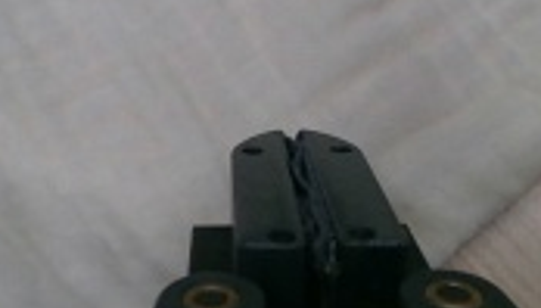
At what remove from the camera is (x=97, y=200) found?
93 millimetres

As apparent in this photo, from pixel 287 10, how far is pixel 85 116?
0.139 ft

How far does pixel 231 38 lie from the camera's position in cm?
12.5

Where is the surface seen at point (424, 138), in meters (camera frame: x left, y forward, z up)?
(-0.026, 0.117, 0.003)

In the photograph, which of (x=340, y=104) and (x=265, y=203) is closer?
(x=265, y=203)

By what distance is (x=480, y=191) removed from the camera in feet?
0.373

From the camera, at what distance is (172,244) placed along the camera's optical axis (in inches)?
3.63

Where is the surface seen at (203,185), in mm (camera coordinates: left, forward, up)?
(9, 94, -4)

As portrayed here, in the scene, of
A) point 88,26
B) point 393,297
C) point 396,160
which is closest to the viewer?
point 393,297

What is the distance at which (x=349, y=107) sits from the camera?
12.0cm

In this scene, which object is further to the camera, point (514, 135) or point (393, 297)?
point (514, 135)

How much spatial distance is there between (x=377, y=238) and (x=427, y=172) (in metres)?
0.034

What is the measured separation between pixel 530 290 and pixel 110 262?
65 millimetres

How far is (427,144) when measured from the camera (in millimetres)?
117

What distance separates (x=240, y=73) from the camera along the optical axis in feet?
0.402

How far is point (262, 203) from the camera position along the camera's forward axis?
0.083 metres

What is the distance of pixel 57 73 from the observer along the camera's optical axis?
0.124 m

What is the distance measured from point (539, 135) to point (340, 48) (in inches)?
1.46

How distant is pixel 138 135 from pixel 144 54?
0.68 inches

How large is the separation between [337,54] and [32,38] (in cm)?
5.8

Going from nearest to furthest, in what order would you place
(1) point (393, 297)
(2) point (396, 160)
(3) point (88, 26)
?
(1) point (393, 297), (2) point (396, 160), (3) point (88, 26)

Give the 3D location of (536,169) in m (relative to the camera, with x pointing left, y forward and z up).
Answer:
(-0.044, 0.115, -0.003)
